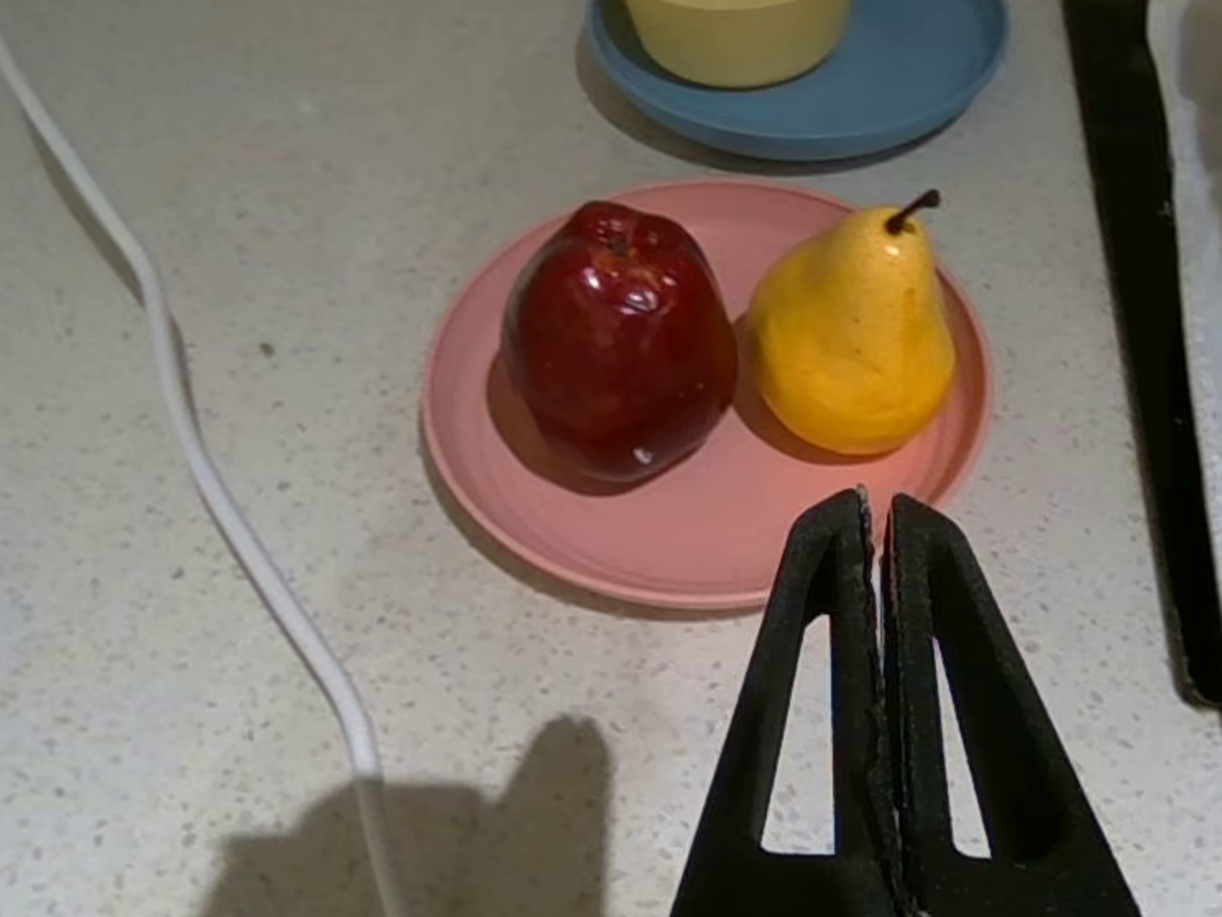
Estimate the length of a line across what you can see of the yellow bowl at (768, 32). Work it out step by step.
Real size ≈ 9.4 cm
Edges: (636, 32), (841, 32)
Apparent size = 841 − 636 = 205 px
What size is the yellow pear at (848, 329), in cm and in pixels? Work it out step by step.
Real size ≈ 7.8 cm
Edges: (837, 222), (862, 454)
Apparent size = √((862 − 837)² + (454 − 222)²) = 233 px
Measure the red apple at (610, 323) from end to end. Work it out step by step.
Real size ≈ 7.8 cm
Edges: (556, 234), (688, 452)
Apparent size = √((688 − 556)² + (452 − 234)²) = 255 px
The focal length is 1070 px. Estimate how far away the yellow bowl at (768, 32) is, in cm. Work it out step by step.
Distance = focal length × real size / apparent size = 1070 × 9.4 / 205 = 49.1 cm
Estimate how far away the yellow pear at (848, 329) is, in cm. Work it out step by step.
Distance = focal length × real size / apparent size = 1070 × 7.8 / 233 = 35.8 cm
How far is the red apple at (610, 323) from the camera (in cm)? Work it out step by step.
Distance = focal length × real size / apparent size = 1070 × 7.8 / 255 = 32.7 cm
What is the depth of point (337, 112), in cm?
49.0
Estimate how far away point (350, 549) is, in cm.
36.3
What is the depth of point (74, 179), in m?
0.46
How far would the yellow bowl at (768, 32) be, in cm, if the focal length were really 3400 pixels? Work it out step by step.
Distance = focal length × real size / apparent size = 3400 × 9.4 / 205 = 155.9 cm
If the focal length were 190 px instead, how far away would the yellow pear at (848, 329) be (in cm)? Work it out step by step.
Distance = focal length × real size / apparent size = 190 × 7.8 / 233 = 6.4 cm
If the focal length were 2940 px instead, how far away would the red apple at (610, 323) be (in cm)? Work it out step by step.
Distance = focal length × real size / apparent size = 2940 × 7.8 / 255 = 89.9 cm
